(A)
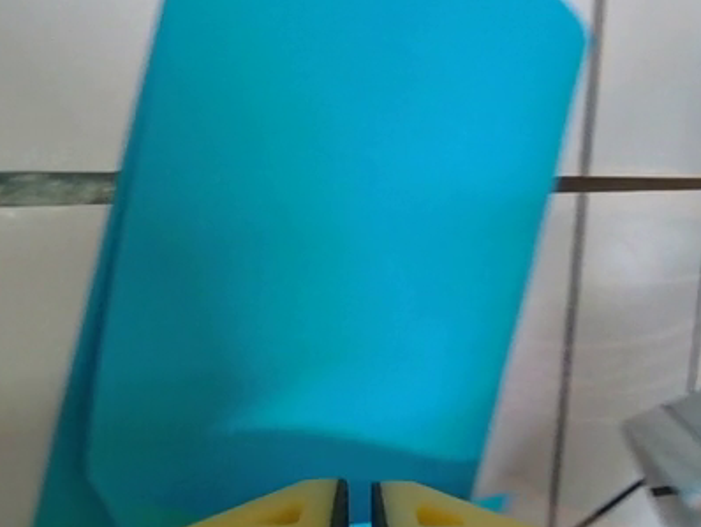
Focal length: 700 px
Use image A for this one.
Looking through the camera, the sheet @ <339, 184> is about 115 mm away.
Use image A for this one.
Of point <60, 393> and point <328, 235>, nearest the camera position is point <60, 393>.
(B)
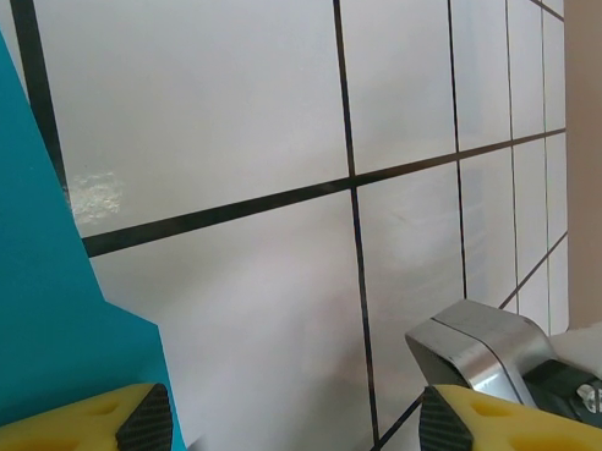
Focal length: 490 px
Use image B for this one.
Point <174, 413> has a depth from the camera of 107 mm.
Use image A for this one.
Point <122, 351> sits 91 mm from the camera.
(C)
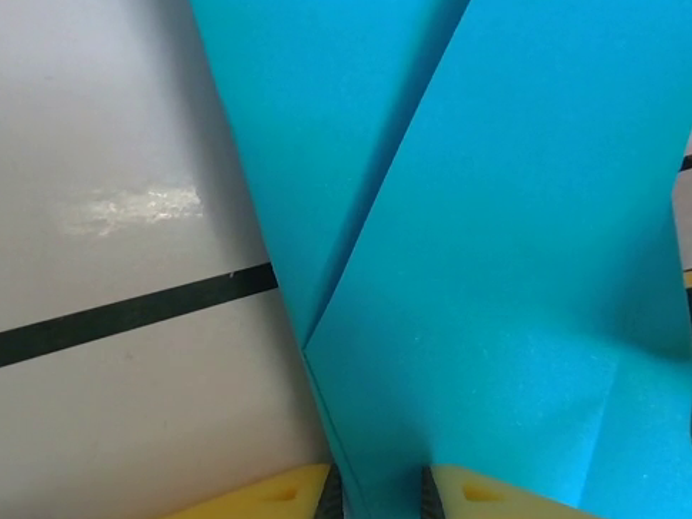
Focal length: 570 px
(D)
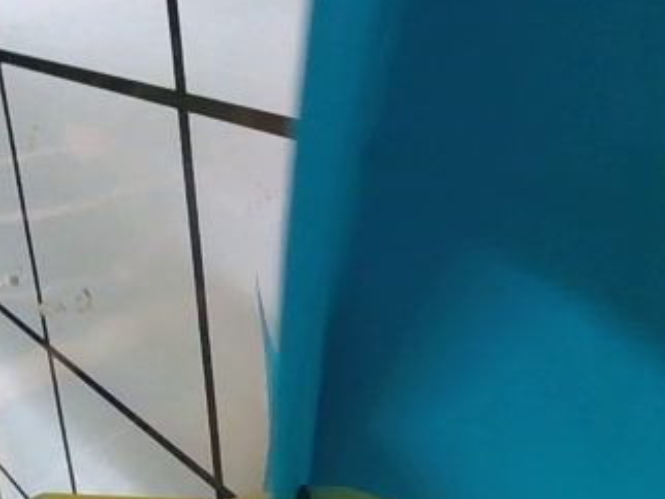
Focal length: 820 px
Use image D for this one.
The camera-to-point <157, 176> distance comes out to 186 mm.
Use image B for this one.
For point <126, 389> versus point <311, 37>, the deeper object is point <311, 37>.
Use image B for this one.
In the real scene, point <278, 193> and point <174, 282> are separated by 41 mm, point to point.
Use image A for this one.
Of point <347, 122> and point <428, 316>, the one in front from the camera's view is point <347, 122>.
